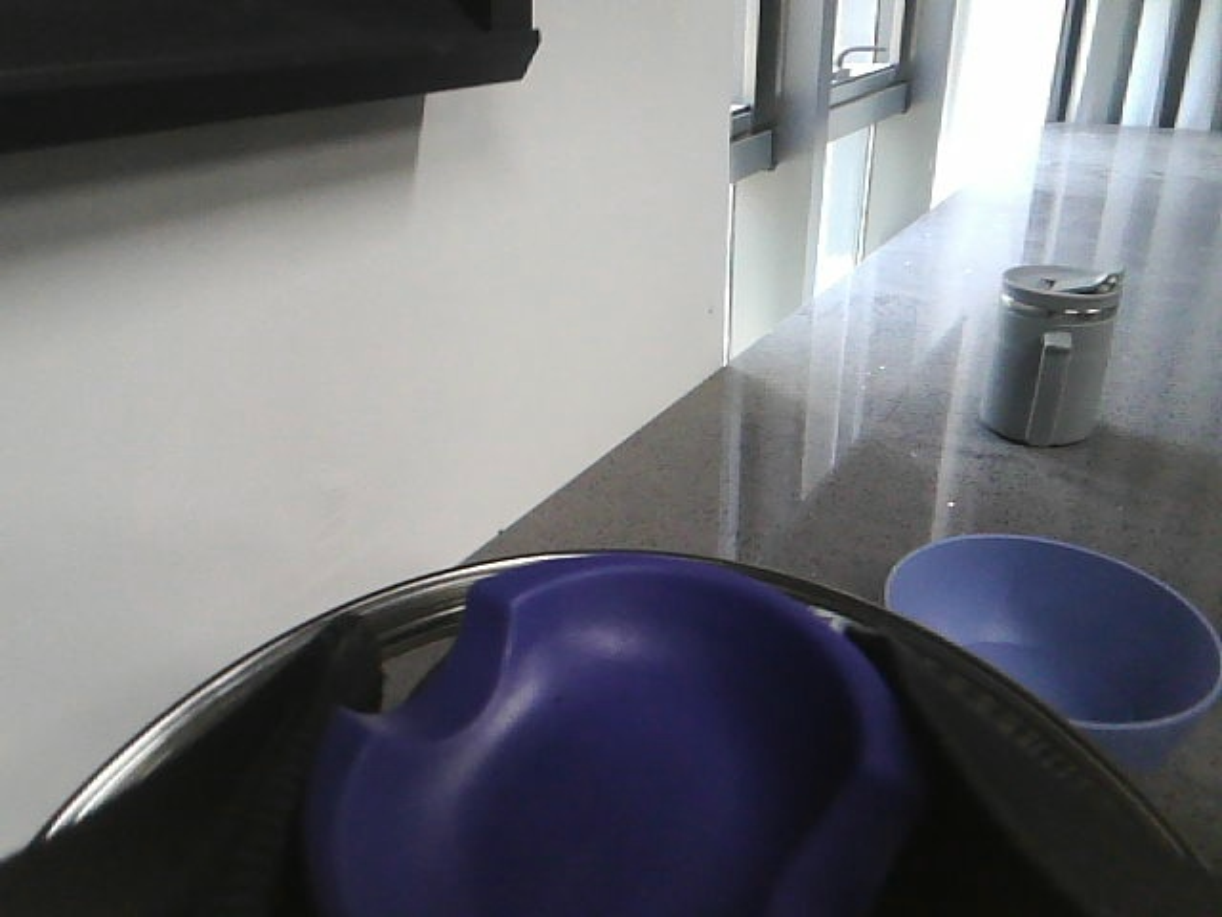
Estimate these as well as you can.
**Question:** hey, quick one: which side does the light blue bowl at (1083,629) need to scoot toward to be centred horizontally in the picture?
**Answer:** left

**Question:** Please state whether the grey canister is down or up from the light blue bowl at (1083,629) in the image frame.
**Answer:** up

